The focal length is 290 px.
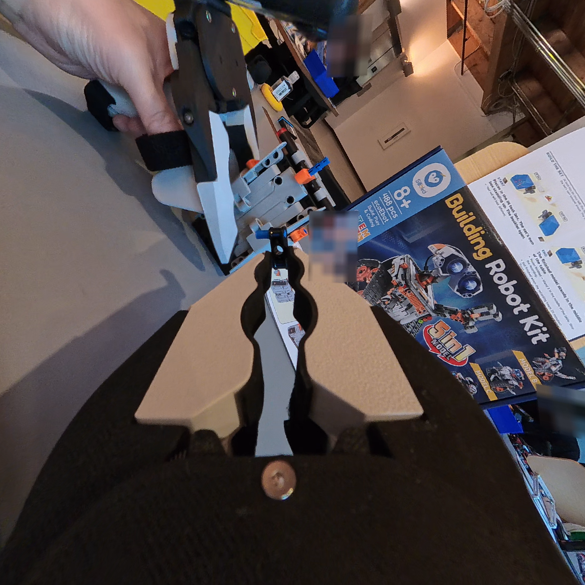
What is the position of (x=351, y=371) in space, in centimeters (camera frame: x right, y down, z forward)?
(1.5, 2.0, 7.6)

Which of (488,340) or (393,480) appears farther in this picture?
(488,340)

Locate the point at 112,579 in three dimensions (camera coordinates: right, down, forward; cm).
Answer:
(-2.5, 3.9, 4.2)

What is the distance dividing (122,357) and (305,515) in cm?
14.6

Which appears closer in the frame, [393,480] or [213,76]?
[393,480]

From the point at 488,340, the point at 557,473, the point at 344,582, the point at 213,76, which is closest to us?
the point at 344,582

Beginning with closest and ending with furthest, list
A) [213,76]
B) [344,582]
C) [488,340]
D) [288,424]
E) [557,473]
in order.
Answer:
[344,582]
[213,76]
[288,424]
[488,340]
[557,473]

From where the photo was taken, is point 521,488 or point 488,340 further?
point 488,340

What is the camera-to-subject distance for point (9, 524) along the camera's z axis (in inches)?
4.10

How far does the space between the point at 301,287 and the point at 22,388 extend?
0.409ft

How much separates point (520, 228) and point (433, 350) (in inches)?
10.07

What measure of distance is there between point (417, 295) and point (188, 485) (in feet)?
1.315

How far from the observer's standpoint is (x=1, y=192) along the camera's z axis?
0.142 meters

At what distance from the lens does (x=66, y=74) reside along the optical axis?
0.208 metres

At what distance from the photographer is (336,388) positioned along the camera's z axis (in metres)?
0.072

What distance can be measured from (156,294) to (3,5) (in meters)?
0.182

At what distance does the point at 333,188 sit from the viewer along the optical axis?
58.2cm

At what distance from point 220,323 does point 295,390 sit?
0.196 meters

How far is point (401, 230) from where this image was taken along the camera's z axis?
16.15 inches

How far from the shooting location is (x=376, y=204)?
0.426 metres

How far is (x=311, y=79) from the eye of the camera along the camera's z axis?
78.64 inches

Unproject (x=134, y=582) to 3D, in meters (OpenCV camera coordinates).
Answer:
(-0.022, 0.039, 0.041)

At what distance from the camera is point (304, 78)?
6.503ft
